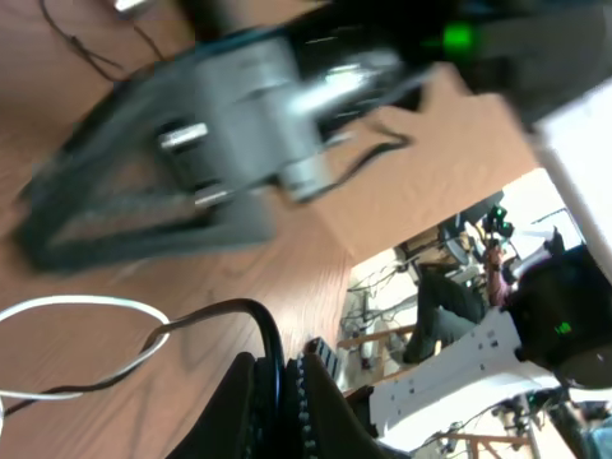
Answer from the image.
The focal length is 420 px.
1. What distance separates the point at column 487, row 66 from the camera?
approximately 18.4 cm
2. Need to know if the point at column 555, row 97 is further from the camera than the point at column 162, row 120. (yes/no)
yes
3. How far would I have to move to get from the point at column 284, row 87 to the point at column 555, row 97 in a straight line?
approximately 13.1 cm
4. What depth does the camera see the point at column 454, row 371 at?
approximately 40.4 cm
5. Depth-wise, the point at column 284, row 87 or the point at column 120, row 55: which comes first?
the point at column 284, row 87
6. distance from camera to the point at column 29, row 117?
approximately 46.7 cm
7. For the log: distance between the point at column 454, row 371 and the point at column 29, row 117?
approximately 54.3 cm
